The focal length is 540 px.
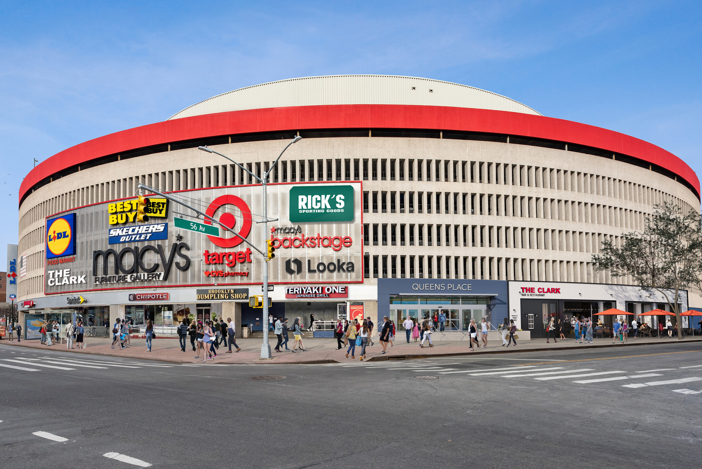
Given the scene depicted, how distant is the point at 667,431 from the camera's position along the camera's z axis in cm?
974

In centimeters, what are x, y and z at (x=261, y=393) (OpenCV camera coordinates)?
(-228, 406, 1389)

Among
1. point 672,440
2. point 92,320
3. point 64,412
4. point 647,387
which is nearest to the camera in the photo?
point 672,440

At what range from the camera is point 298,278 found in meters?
48.6

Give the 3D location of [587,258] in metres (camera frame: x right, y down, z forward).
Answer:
(23.70, 2.37, 54.36)

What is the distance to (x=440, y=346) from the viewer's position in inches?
1323

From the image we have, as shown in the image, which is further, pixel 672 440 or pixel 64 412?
pixel 64 412

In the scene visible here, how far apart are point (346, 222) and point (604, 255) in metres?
25.6

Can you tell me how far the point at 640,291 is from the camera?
5711 centimetres

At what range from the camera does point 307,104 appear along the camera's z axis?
58.7 meters

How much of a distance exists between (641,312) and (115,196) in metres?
57.3

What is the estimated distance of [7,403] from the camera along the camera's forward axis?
1272cm

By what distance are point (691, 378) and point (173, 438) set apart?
55.1 feet

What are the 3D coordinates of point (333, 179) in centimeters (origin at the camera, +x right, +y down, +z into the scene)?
(-155, -502, 4929)

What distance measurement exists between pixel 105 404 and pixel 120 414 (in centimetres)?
155

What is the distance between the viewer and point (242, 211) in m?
50.1

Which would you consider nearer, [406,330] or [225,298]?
[406,330]

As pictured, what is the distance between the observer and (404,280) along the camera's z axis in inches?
1895

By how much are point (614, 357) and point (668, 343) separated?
1718 centimetres

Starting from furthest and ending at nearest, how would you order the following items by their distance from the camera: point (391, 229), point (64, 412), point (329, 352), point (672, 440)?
point (391, 229) > point (329, 352) > point (64, 412) > point (672, 440)

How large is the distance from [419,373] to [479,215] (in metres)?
33.7

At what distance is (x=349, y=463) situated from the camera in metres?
7.40

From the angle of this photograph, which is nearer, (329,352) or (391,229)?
(329,352)
